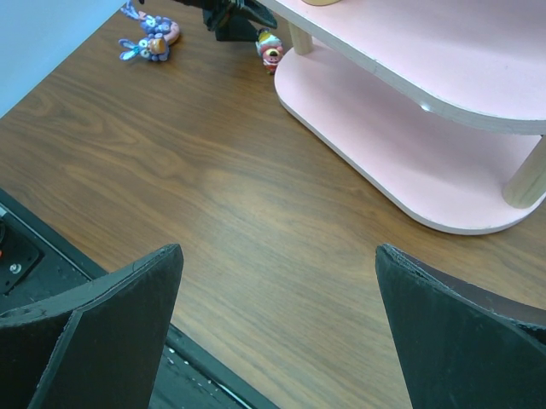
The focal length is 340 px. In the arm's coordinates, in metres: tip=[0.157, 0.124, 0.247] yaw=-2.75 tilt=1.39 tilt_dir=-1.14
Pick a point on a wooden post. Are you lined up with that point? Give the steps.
Wooden post: at (525, 187)
Spot straight below the gripper: (327, 333)
Gap right in the image ~ 0.202 m
Gap up in the image ~ 0.114 m
Image right, in the arm's axes = (cos(yaw), sin(yaw)) = (cos(-2.75), sin(-2.75)) = (-0.924, -0.382)
Image up, in the arm's axes = (-sin(yaw), cos(yaw)) = (0.382, -0.924)
Move = gap right * image right + gap up * image up = 0.202 * (-0.924, -0.382) + 0.114 * (0.382, -0.924) = (-0.143, -0.183) m
Target = tip + move = (0.157, 0.124) + (-0.143, -0.183) = (0.014, -0.059) m
Length of the move = sqrt((-0.143)**2 + (-0.183)**2) = 0.232 m
Lined up (within 0.02 m)? 0.232 >= 0.02, so no
